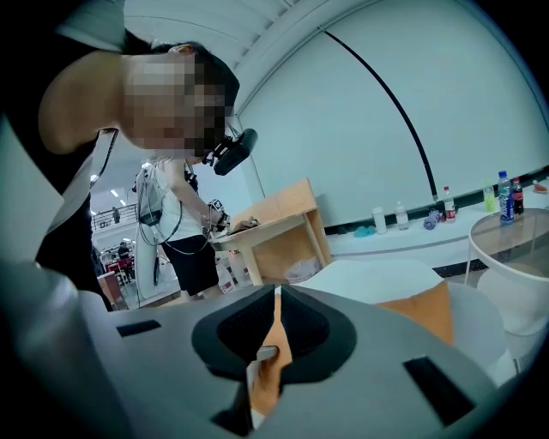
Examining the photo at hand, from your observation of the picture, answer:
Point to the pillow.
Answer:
[420,313]

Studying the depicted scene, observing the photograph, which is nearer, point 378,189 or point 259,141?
point 378,189

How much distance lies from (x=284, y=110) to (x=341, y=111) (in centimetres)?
67.5

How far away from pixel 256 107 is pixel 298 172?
1.19 m

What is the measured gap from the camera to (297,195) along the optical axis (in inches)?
45.30

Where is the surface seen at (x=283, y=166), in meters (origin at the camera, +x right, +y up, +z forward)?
(0.083, 0.634, 1.444)

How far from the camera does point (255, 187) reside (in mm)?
1741

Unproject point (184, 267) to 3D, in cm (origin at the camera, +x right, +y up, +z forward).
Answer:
(-57.7, -29.7, 69.1)

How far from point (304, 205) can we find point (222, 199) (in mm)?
1725

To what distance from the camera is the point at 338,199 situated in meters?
1.11

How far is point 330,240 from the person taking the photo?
3.833ft

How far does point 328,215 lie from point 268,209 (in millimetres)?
642

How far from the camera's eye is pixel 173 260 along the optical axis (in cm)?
68.3

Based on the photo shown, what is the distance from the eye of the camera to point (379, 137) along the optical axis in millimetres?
734

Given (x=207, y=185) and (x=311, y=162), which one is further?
(x=207, y=185)

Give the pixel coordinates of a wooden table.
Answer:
(274, 224)

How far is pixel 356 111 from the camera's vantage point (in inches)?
30.38

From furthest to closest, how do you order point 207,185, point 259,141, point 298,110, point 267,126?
1. point 207,185
2. point 259,141
3. point 267,126
4. point 298,110

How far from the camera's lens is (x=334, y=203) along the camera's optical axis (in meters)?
1.15
